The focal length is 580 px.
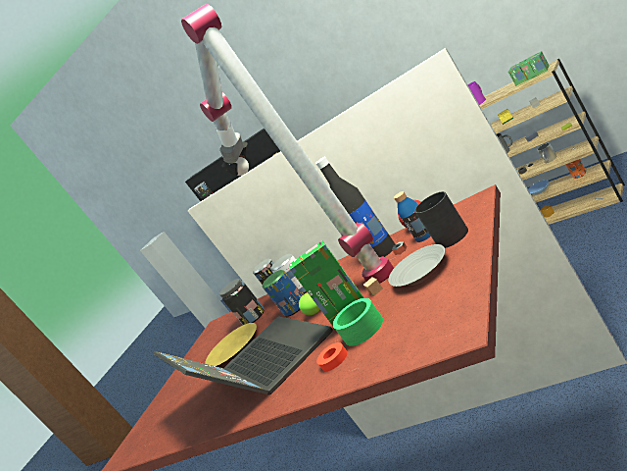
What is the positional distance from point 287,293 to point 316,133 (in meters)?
0.58

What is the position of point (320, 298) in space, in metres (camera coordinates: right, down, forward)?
(0.016, 0.139, 1.267)

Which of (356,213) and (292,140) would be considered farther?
(356,213)

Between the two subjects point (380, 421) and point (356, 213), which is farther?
point (380, 421)

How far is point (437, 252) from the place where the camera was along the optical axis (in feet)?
4.25

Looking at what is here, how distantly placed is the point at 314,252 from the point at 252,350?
39.2 centimetres

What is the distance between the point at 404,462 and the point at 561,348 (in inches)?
29.13

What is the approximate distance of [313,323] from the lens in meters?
1.40

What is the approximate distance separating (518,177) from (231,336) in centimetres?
98.2

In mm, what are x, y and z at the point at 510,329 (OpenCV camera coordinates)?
(692, 328, 1989)

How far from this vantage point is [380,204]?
1904 millimetres

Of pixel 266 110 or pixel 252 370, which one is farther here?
pixel 252 370

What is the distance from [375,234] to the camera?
1.49 metres

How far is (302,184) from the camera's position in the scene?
1955mm

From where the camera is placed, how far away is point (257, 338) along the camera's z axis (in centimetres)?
154.6

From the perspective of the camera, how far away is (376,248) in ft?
4.92

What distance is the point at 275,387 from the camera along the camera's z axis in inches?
49.19
